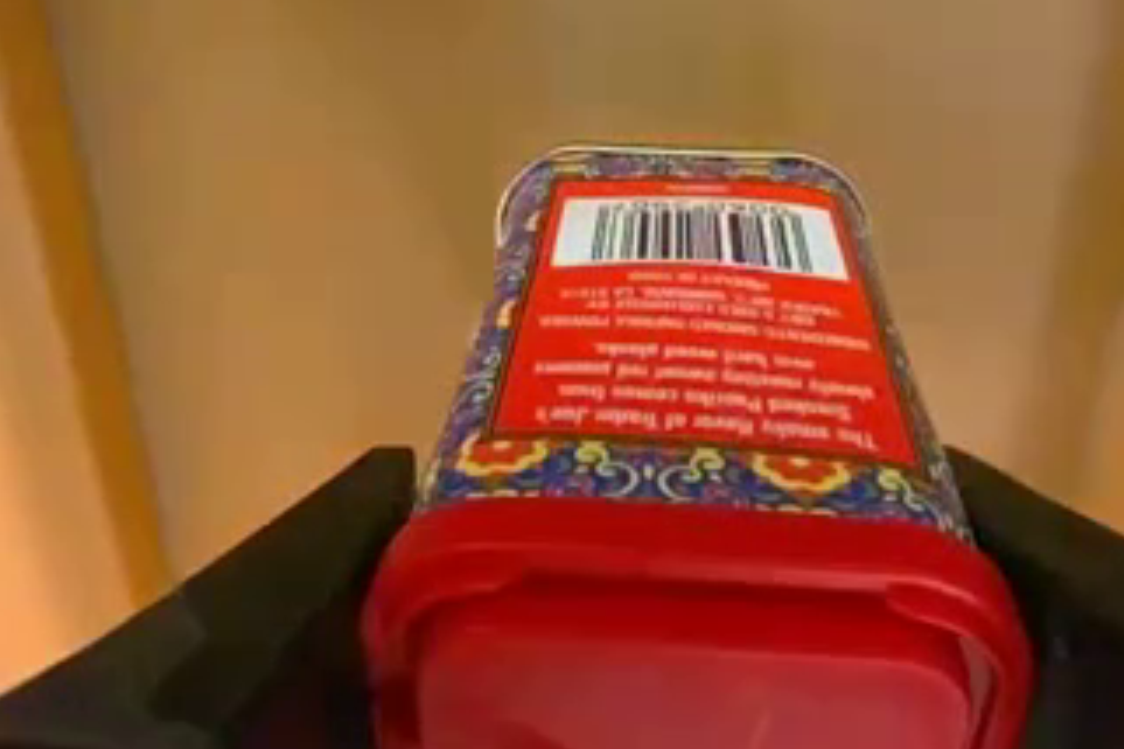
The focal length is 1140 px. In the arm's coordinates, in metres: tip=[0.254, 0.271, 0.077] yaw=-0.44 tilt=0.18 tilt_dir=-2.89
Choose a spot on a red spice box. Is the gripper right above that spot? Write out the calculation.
Red spice box: pixel (691, 358)
Going straight down, the gripper lands at: (664, 495)
Error right in the picture ≈ 0.002 m
Error up in the picture ≈ 0.019 m
Picture right, in the arm's axes = (cos(yaw), sin(yaw)) = (cos(-0.44), sin(-0.44)) = (0.905, -0.426)
Picture up, in the arm's axes = (-sin(yaw), cos(yaw)) = (0.426, 0.905)
Move = error right × picture right + error up × picture up = 0.002 × (0.905, -0.426) + 0.019 × (0.426, 0.905) = (0.010, 0.016) m
Target = tip + move = (0.254, 0.271) + (0.010, 0.016) = (0.264, 0.287) m
Distance to move = √(0.010² + 0.016²) = 0.019 m
Lined up (within 0.02 m)? 0.019 < 0.02, so yes
